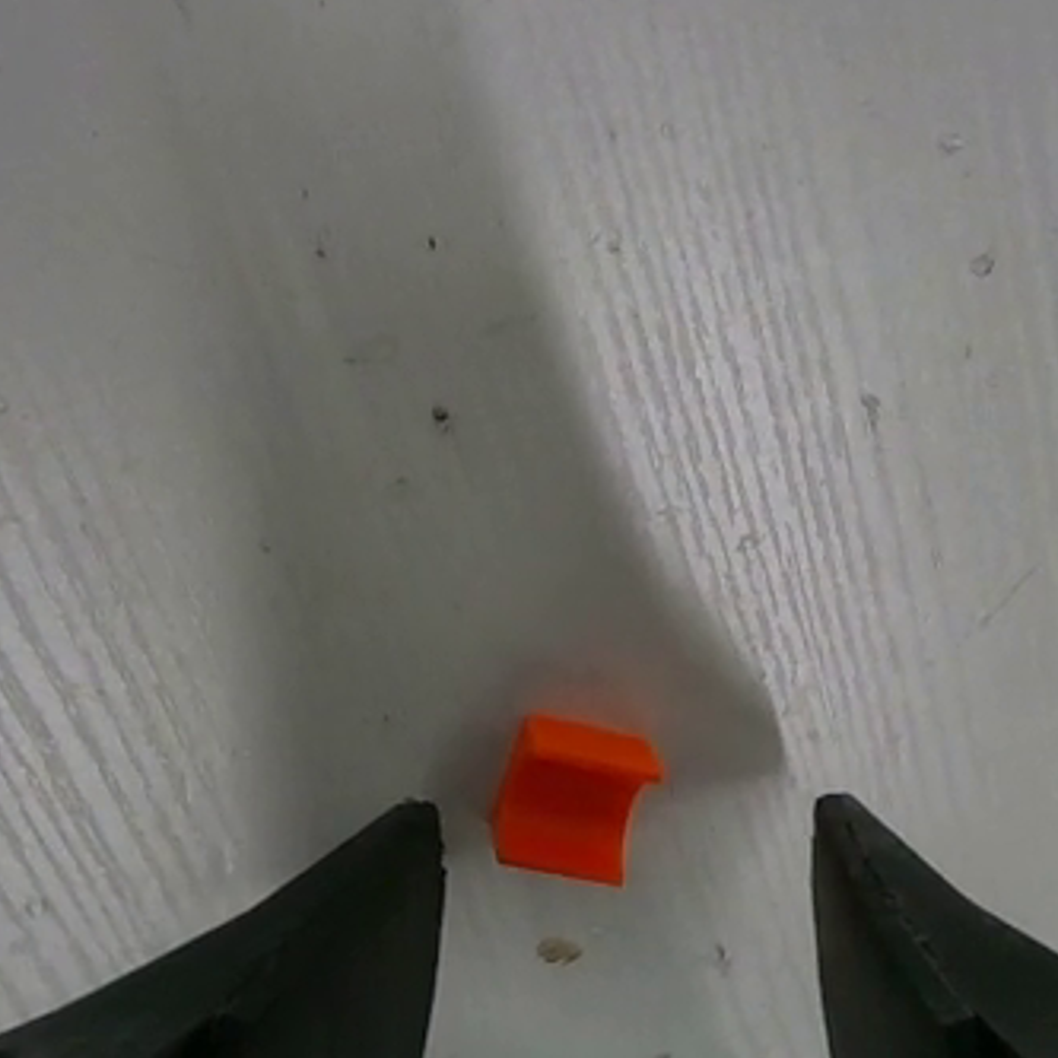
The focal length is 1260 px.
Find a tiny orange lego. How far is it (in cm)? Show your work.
Pixel: (573, 795)
Endpoints: (552, 875), (596, 722)
Size in pixels = sqrt((596 - 552)^2 + (875 - 722)^2) = 159 px
Actual size ≈ 1.9 cm
Depth = focal length * actual size / size in pixels = 1260 * 1.9 / 159 = 15.1 cm
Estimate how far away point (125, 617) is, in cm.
13.3
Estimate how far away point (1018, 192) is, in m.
0.137
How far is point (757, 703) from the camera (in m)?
0.155
